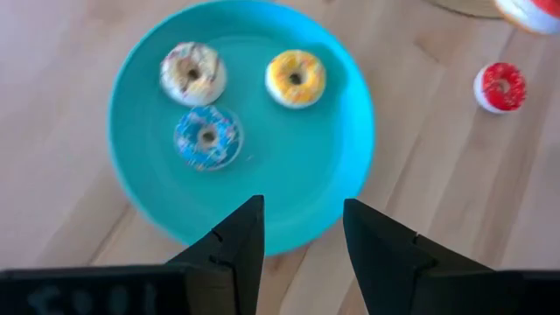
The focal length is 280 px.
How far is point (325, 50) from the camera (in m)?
0.239
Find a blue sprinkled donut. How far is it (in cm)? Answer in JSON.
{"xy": [208, 132], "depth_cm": 21.3}
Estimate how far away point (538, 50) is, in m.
0.296
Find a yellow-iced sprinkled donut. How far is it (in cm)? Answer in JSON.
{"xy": [296, 74], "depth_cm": 23.4}
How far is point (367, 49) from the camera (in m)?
0.264
